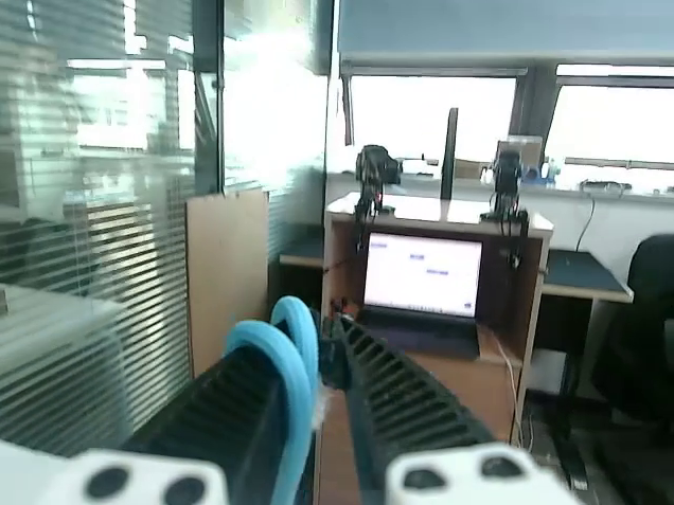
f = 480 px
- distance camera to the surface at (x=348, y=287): 1.35 metres
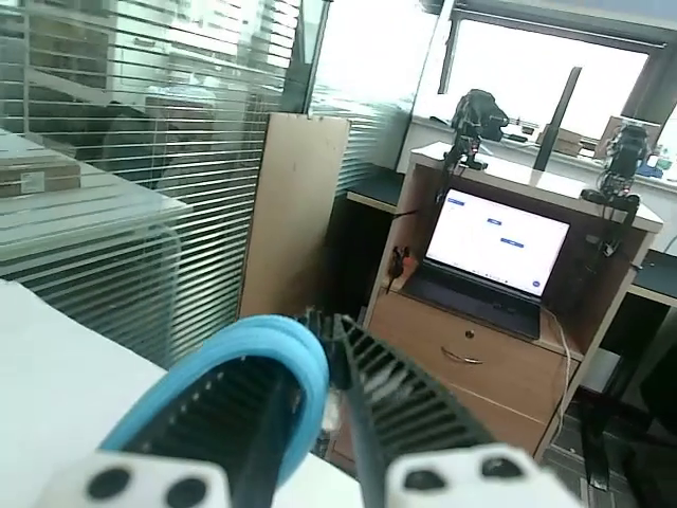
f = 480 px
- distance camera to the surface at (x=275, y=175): 1.16 metres
